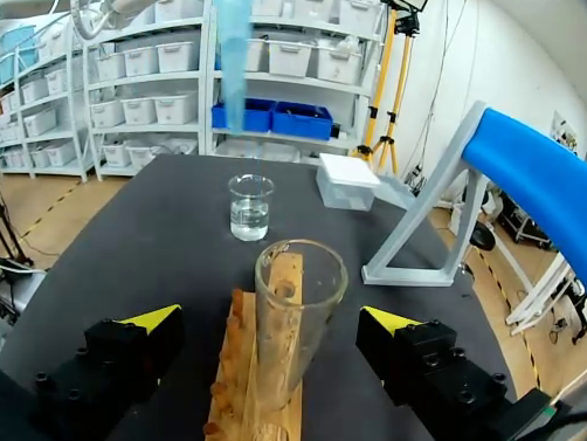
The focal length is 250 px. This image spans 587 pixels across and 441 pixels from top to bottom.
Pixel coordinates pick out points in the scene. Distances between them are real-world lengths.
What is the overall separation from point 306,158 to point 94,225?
72.53 inches

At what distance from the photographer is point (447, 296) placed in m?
0.318

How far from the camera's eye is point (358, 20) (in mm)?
1210

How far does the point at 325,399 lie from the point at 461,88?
9.374ft

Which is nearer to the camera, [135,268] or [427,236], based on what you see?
[135,268]

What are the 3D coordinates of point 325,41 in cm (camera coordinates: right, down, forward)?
(23.2, -114.4, 127.4)

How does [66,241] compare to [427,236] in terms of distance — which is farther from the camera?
[66,241]

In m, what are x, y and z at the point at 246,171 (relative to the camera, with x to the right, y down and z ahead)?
(-0.111, -0.117, 0.569)

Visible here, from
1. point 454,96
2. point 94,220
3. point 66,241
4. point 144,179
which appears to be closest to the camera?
point 94,220

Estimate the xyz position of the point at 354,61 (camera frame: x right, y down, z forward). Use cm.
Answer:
(42.1, -103.1, 133.4)

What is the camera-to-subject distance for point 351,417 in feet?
0.576

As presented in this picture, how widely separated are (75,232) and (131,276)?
168.2cm

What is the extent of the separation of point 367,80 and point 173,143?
1719 millimetres

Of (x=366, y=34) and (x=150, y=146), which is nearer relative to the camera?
(x=366, y=34)

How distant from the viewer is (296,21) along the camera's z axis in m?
1.213

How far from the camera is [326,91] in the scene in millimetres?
1995

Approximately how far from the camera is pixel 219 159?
2.011 feet

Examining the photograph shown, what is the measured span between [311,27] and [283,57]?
1.019ft

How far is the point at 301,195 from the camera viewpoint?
50.3cm

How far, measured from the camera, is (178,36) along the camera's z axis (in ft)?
5.118

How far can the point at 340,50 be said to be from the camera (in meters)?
1.254

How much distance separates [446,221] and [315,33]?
81.40 inches

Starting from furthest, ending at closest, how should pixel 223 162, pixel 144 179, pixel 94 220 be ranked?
pixel 223 162, pixel 144 179, pixel 94 220
